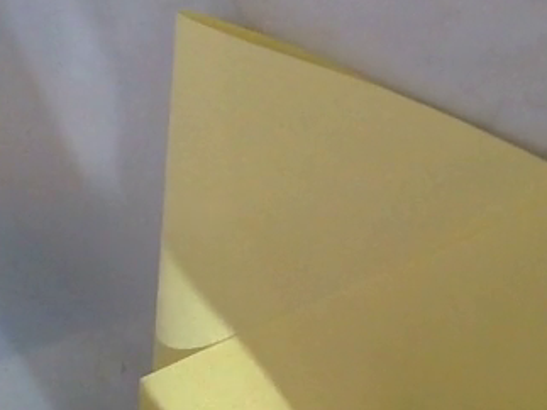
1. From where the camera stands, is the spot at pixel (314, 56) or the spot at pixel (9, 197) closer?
The spot at pixel (314, 56)
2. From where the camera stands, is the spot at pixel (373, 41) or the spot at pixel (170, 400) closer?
The spot at pixel (373, 41)
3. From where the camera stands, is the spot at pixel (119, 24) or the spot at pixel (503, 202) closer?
The spot at pixel (503, 202)
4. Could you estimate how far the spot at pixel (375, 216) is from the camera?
8.1 cm
